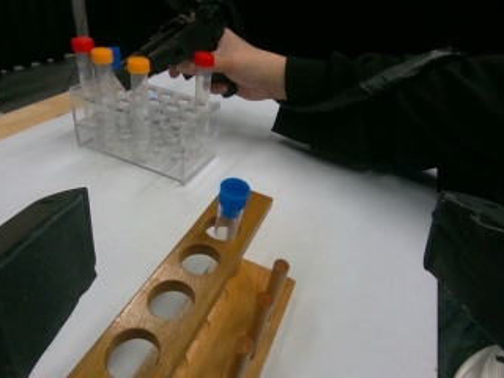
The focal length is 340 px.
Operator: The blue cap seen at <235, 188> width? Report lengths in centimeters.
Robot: The blue cap seen at <235, 188>: about 1.5 centimeters.
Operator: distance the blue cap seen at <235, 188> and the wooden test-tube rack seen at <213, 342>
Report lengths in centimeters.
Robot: About 10.9 centimeters, straight-line.
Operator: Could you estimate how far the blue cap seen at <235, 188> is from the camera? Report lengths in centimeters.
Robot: Looks like 18.3 centimeters.
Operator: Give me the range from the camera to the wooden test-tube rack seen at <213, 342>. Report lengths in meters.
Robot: The camera is 0.222 meters from the wooden test-tube rack seen at <213, 342>.
